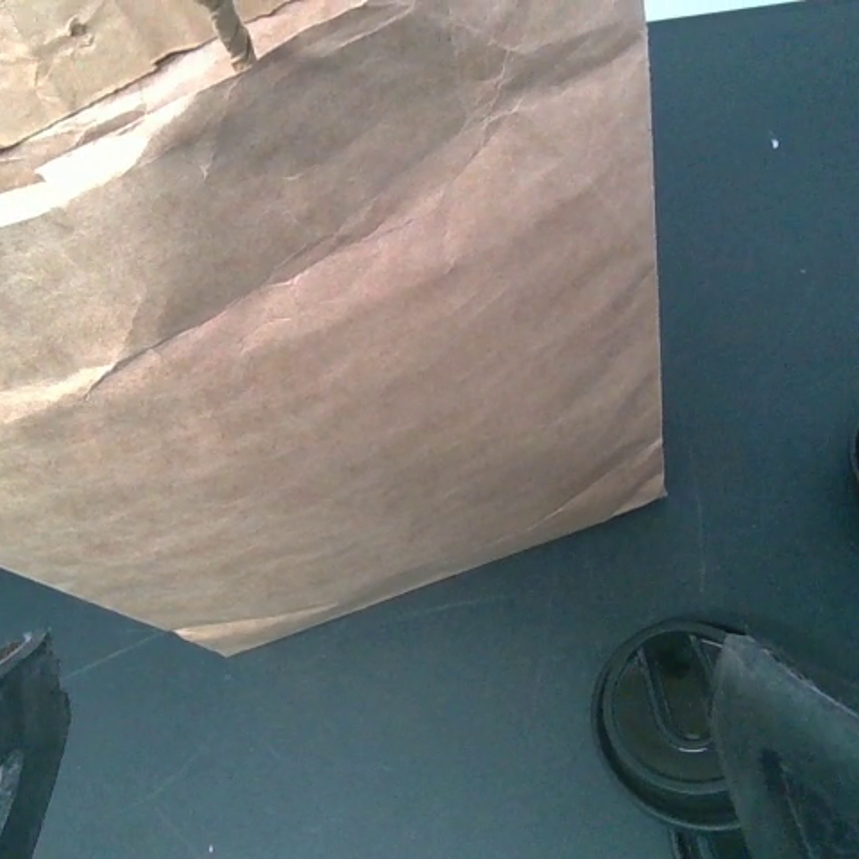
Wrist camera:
What's the horizontal offset of the brown bag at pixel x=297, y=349 from the tool tip in this view (centimetres)?
Left by 2cm.
How far should the end effector advance along its axis to be level with the brown bag (centimetres)?
10cm.
Does pointing the jaws straight at the brown bag require an upward or a downward shift in the gripper camera image?
Up.
